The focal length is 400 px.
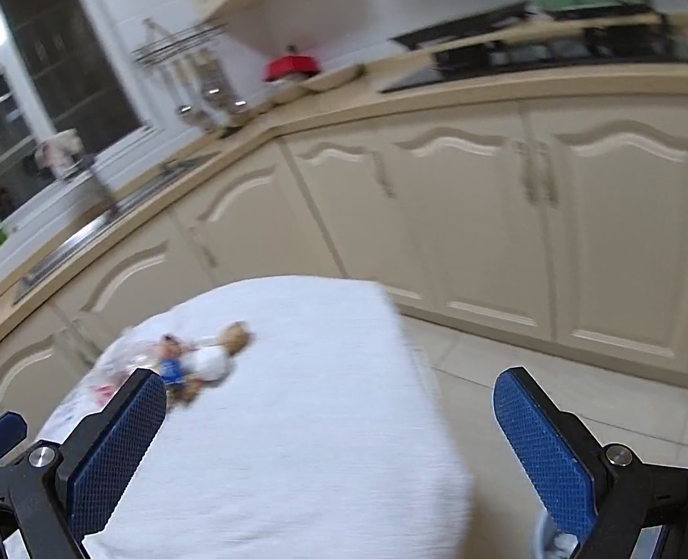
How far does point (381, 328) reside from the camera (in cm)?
35.7

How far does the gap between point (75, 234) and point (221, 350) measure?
3.823 ft

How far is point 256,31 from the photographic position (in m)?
1.628

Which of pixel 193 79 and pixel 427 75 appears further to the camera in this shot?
pixel 193 79

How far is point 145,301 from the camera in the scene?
101.2 centimetres

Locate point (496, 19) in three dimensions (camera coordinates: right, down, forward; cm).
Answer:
(32.8, -53.6, 65.8)

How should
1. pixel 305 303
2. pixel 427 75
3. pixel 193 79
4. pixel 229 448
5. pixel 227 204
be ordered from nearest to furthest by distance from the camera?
pixel 229 448, pixel 305 303, pixel 427 75, pixel 227 204, pixel 193 79

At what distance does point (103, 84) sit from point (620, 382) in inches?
83.96

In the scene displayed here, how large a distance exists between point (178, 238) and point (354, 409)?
91.0cm

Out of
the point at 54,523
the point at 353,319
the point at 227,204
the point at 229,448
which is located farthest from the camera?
the point at 227,204

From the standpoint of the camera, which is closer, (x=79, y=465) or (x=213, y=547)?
(x=79, y=465)

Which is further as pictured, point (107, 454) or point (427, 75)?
point (427, 75)

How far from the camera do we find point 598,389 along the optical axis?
880 mm

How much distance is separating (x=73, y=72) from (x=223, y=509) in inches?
68.80

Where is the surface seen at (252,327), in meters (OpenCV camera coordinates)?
(-0.107, 0.057, 0.458)

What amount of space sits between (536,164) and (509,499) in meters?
0.748

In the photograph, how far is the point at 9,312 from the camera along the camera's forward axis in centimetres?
77.6

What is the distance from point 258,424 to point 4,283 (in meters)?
1.412

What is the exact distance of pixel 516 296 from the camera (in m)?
0.982

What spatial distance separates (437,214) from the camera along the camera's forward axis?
3.233ft

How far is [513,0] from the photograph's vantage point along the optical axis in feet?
2.974

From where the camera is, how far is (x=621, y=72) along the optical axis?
461mm

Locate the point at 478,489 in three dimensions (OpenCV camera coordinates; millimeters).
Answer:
(330, 513, 834)
